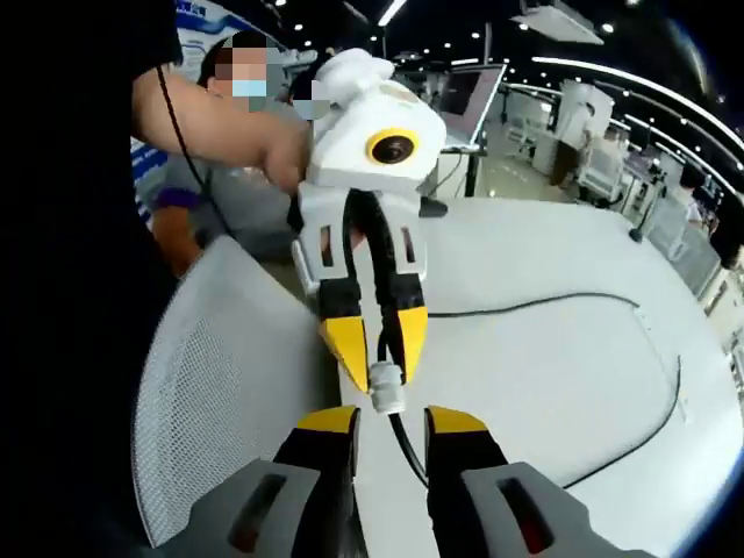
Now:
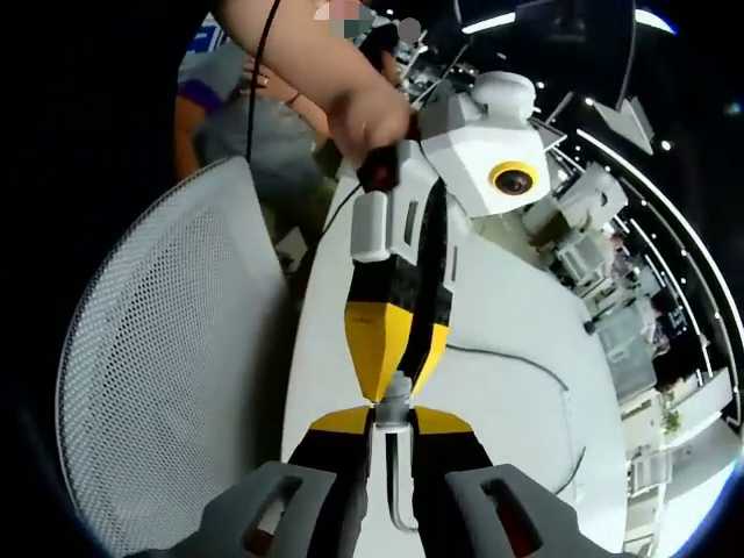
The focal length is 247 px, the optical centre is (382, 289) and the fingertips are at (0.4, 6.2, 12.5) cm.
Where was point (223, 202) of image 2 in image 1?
[226, 278]
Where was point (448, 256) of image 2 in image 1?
[395, 244]
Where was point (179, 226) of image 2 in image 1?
[195, 315]
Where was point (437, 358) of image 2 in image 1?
[420, 340]
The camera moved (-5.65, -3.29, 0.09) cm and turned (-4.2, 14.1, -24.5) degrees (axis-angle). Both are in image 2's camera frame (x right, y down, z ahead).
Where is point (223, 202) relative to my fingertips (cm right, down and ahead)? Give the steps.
In image 1: (226, 278)
Lens distortion: significant, but it mostly cancels in the depth
With the camera's turn undone = (226, 278) rotated by (4.2, -14.1, 24.5) degrees = (150, 162)
Shift in x = 150 - 223 = -73 px
Pixels from centre = 150 - 382 = -232 px
Depth = (focal length · move right - pixels from centre · move ahead) / shift = (247 · (-5.65) - (-232) · 0.09) / (-73) = (-1395.55 - (-20.88)) / (-73) = -1374.67 / (-73) = 18.8 cm
Right of the camera ≈ -15.0 cm
Down from the camera ≈ -8.2 cm
Offset = (right, down, depth) - fingertips = (-15.0, -8.2, 18.8) - (0.4, 6.2, 12.5) = (-15.4, -14.4, 6.3) cm
Would the fingertips close on that exact spot? no
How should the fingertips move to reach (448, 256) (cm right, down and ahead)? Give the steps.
In image 1: (395, 244)
Lens distortion: small
With the camera's turn undone = (395, 244) rotated by (4.2, -14.1, 24.5) degrees = (357, 222)
Shift in x = 357 - 448 = -91 px
Pixels from centre = 357 - 382 = -25 px
Depth = (focal length · move right - pixels from centre · move ahead) / shift = (247 · (-5.65) - (-25) · 0.09) / (-91) = (-1395.55 - (-2.25)) / (-91) = -1393.3 / (-91) = 15.3 cm
Right of the camera = (x - centre x) · depth / focal length = (448 - 382) · 15.3 / 247 = 4.1 cm
Down from the camera = (y - centre y) · depth / focal length = (256 - 289) · 15.3 / 247 = -2.0 cm
Offset = (right, down, depth) - fingertips = (4.1, -2.0, 15.3) - (0.4, 6.2, 12.5) = (3.7, -8.2, 2.8) cm
Would the fingertips close on that exact spot? no
